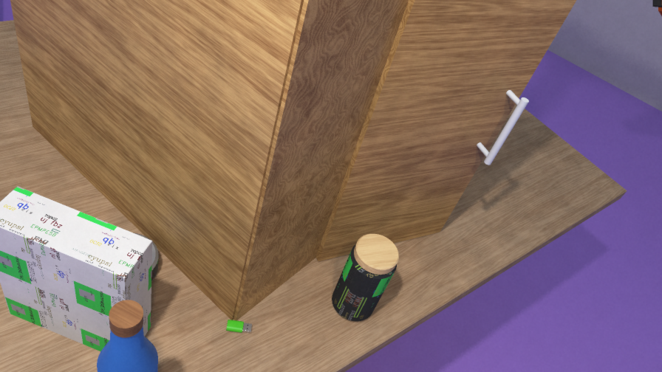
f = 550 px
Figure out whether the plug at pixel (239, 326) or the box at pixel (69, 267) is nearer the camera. the box
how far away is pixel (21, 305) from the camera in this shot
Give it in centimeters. ~69.6 cm
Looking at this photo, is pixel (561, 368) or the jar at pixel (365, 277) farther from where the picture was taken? pixel (561, 368)
